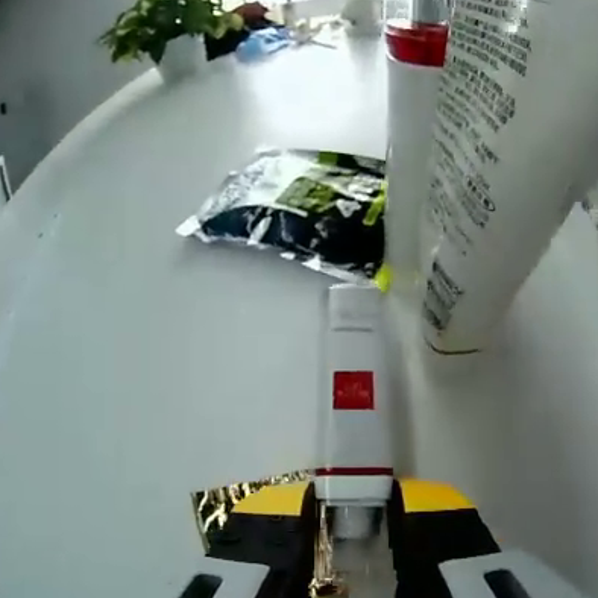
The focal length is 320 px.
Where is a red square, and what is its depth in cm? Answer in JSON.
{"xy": [354, 374], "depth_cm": 12.4}
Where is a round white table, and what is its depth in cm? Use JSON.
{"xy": [96, 396], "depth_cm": 16.0}
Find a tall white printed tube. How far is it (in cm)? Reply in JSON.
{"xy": [521, 138], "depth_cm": 4.1}
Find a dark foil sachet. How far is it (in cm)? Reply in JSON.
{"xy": [299, 205], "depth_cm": 20.1}
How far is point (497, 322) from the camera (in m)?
0.10
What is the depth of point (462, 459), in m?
0.13
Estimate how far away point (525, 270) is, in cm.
6.9
